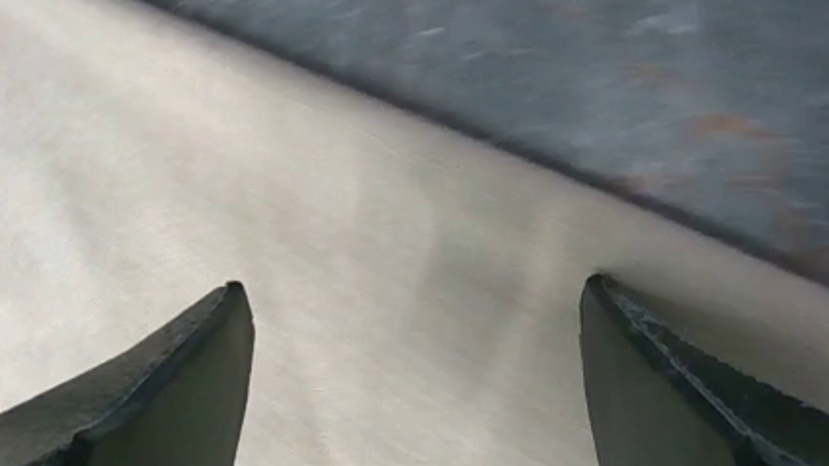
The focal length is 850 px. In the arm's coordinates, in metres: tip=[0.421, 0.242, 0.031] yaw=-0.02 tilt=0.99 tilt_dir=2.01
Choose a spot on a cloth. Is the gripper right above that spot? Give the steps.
Cloth: pixel (88, 186)
Where the gripper would land: (482, 287)
Offset right in the picture ~ -0.134 m
Offset up in the picture ~ 0.019 m
Picture right, in the arm's axes = (cos(yaw), sin(yaw)) = (cos(-0.02), sin(-0.02)) = (1.000, -0.020)
Picture up, in the arm's axes = (-sin(yaw), cos(yaw)) = (0.020, 1.000)
Move = offset right * picture right + offset up * picture up = -0.134 * (1.000, -0.020) + 0.019 * (0.020, 1.000) = (-0.134, 0.022) m
Goal = tip + move = (0.421, 0.242) + (-0.134, 0.022) = (0.287, 0.264) m
Length of the move = sqrt((-0.134)**2 + 0.022**2) = 0.136 m
Lined up (within 0.02 m)? 0.136 >= 0.02, so no
